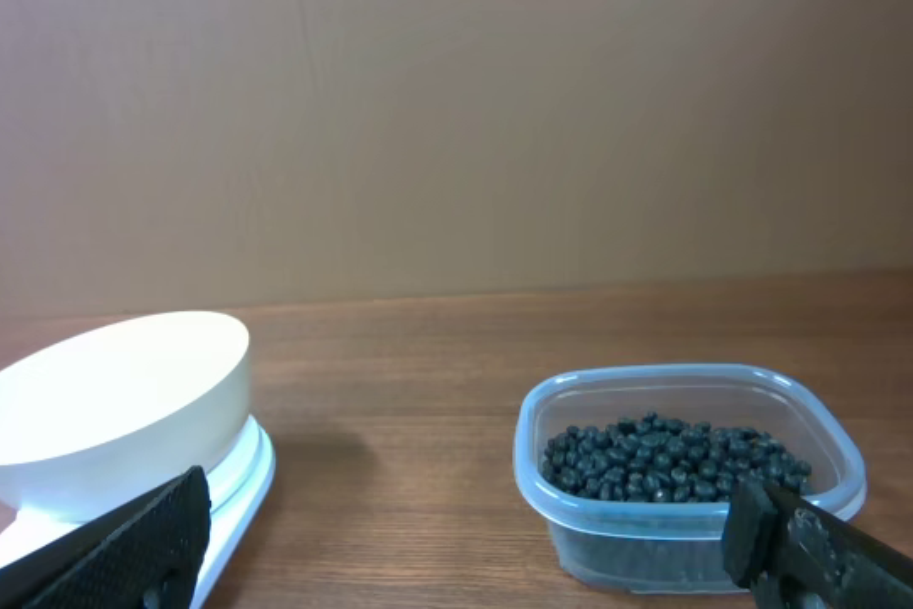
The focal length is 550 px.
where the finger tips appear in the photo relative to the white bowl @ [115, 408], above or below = below
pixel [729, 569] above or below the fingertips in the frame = below
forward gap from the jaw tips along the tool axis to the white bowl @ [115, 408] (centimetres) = 26
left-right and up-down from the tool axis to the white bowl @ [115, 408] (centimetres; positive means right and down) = [-27, 16]
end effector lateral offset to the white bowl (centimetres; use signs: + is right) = -27
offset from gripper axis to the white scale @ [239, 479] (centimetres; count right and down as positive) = [-15, 17]
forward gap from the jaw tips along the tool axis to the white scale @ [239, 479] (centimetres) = 19
